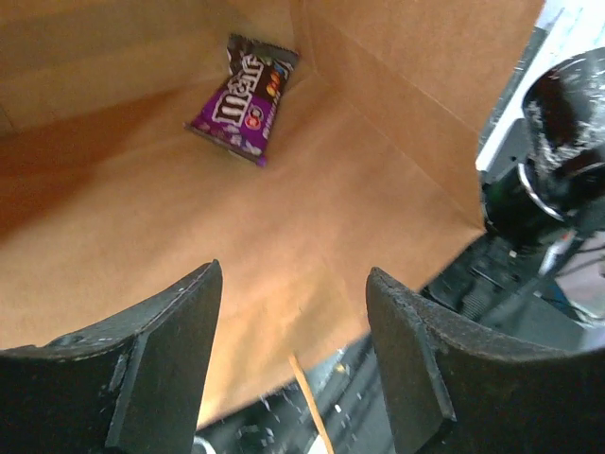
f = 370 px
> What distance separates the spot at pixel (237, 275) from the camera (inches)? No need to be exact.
About 10 inches.
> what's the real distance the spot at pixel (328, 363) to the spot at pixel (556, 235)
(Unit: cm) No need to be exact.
About 17 centimeters.
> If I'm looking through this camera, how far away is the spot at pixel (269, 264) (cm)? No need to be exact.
About 26 centimeters.
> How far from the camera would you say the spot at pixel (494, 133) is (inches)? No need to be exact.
About 13 inches.
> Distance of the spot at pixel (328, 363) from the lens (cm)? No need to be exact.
About 25 centimeters.
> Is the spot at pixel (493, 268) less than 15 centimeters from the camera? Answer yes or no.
No.
